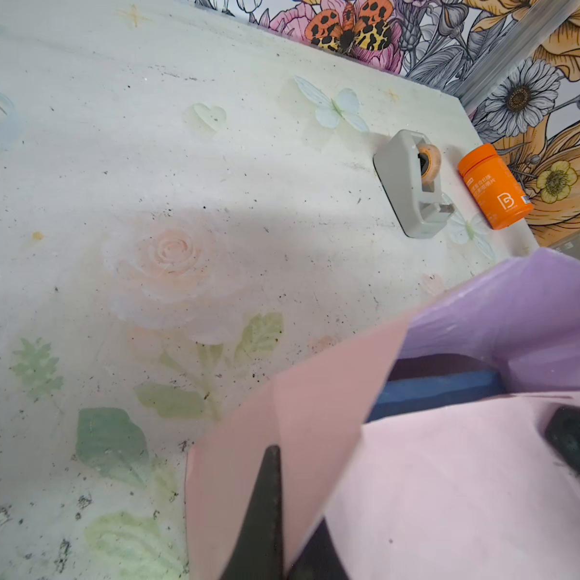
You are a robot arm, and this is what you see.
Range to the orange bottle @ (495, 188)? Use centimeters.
45.6 cm
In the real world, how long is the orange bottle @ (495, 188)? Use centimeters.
11.3 cm
